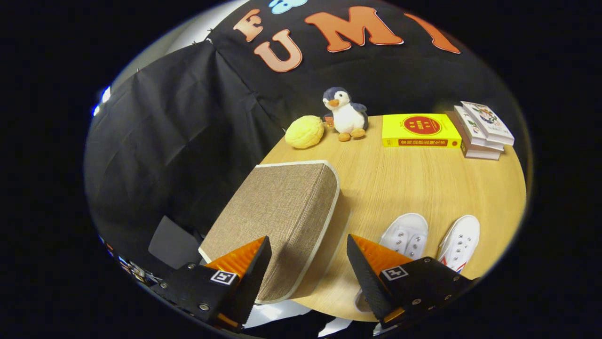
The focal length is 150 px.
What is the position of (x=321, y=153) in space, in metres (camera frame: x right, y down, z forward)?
(0.060, -0.097, 0.575)

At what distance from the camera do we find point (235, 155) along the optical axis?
1.022 meters

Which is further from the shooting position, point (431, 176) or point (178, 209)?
point (178, 209)

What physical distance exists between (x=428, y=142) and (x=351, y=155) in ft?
0.865

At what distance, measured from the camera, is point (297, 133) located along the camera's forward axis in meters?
0.590

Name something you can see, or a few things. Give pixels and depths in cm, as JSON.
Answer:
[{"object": "storage box", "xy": [282, 212], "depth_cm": 20.0}]

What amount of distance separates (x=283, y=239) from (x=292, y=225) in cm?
2.3

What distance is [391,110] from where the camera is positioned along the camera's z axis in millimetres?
599

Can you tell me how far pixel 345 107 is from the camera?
0.498 meters

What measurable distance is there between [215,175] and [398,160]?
104.2 cm

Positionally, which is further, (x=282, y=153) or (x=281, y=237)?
(x=282, y=153)

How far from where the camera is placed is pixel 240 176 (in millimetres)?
1078

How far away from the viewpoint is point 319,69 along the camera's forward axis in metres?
0.611

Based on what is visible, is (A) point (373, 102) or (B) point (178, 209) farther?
(B) point (178, 209)

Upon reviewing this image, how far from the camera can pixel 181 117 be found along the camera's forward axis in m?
0.672

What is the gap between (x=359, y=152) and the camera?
48.7 cm

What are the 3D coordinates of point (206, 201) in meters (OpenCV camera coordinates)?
(-0.690, 0.206, 0.897)

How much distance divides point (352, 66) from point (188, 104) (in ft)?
3.263
